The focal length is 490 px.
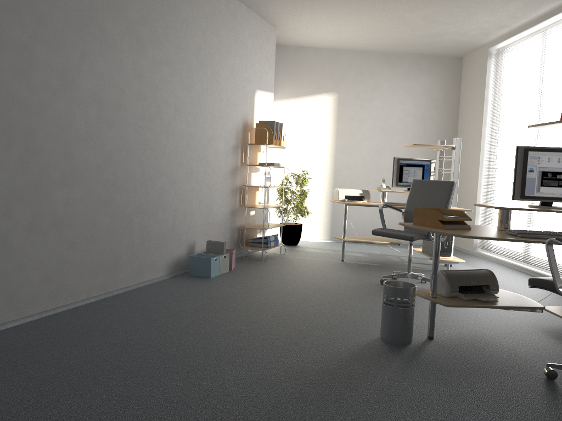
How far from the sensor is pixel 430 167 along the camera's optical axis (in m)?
6.06

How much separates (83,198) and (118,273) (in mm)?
751

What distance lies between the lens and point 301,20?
6156mm

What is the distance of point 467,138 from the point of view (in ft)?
24.2

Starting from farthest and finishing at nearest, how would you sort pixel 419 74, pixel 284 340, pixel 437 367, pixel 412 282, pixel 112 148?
1. pixel 419 74
2. pixel 412 282
3. pixel 112 148
4. pixel 284 340
5. pixel 437 367

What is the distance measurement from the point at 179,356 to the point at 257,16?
15.2 ft

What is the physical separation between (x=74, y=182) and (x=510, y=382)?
10.1ft

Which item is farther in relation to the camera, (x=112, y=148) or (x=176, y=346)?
(x=112, y=148)

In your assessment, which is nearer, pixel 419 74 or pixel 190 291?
pixel 190 291

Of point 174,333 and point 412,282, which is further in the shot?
point 412,282

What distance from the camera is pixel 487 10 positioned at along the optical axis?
5515mm

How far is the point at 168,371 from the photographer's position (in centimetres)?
251

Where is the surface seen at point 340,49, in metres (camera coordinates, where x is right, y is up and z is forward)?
(0.92, 2.48, 7.48)

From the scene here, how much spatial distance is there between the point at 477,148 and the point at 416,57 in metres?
1.74

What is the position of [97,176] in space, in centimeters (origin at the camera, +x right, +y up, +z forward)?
(-140, 26, 371)

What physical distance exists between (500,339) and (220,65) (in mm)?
3822

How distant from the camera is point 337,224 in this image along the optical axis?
770 cm

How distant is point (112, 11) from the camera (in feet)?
12.3

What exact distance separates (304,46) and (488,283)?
5203mm

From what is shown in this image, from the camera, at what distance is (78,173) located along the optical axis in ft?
11.6

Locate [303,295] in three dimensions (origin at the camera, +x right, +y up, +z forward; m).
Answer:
(0.19, -0.74, 4.20)

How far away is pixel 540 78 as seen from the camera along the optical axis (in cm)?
575

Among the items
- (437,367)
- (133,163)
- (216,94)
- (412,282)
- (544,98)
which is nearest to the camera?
(437,367)
